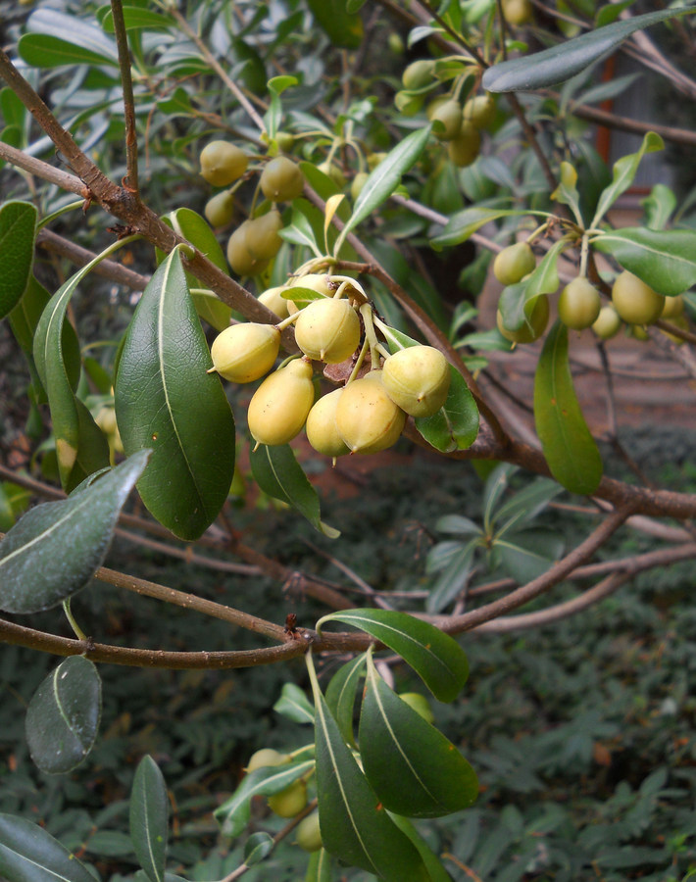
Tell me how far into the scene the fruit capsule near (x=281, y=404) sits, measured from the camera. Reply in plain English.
Measured from the camera, the fruit capsule near (x=281, y=404) is 7.4 inches away.

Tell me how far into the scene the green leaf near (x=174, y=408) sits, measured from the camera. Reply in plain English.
Measured from the camera, the green leaf near (x=174, y=408) is 7.4 inches away.

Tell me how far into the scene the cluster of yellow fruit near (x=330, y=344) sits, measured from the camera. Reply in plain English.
Measured from the camera, the cluster of yellow fruit near (x=330, y=344) is 7.1 inches away.

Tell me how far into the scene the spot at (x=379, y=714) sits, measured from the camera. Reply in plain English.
Measured from the camera, the spot at (x=379, y=714) is 8.6 inches away.

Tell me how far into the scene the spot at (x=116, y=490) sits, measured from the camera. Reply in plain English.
Measured from the camera, the spot at (x=116, y=490) is 6.2 inches away.

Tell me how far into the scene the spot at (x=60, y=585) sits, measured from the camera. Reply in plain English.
Measured from the camera, the spot at (x=60, y=585) is 6.2 inches away.

